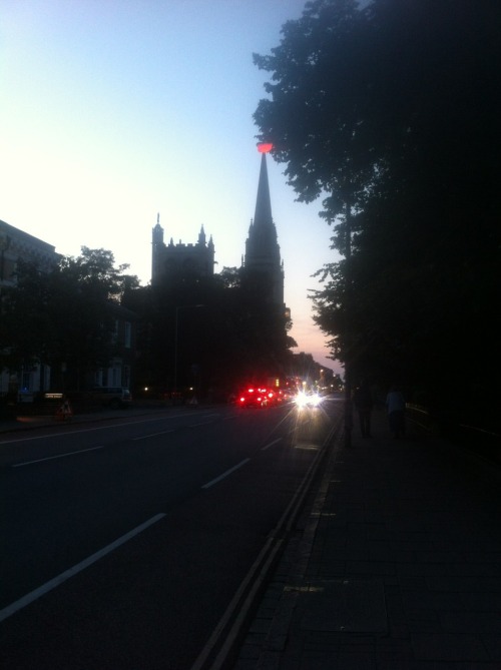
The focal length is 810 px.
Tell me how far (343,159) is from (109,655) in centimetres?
1017

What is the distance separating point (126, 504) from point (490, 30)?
8281mm

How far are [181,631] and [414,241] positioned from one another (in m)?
9.86

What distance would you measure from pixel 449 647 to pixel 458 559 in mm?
2767

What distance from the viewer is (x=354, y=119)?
1317 cm

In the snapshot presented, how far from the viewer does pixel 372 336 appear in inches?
915

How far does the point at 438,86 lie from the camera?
11.7 meters

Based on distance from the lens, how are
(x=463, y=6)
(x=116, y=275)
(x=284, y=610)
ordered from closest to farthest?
1. (x=284, y=610)
2. (x=463, y=6)
3. (x=116, y=275)

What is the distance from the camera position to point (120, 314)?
65.8 meters

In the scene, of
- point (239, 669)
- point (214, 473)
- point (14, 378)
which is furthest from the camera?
point (14, 378)

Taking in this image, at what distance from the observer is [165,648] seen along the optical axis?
5516mm

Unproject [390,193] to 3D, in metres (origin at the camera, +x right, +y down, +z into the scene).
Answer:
(2.42, -2.45, 13.98)

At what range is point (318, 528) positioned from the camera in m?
9.74

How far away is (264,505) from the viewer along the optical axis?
12.1m

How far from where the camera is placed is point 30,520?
33.3ft

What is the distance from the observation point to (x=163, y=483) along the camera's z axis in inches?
556

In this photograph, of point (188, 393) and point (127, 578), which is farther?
point (188, 393)

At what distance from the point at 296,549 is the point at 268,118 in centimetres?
795

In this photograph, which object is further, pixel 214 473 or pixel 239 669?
pixel 214 473

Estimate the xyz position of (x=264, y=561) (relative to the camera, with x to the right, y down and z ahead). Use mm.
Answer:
(137, 2299, 8195)

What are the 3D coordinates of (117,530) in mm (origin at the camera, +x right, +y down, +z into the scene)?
(-1592, 2343, 9680)

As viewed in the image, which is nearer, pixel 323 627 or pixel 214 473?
pixel 323 627

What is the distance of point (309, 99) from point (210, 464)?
8100 millimetres
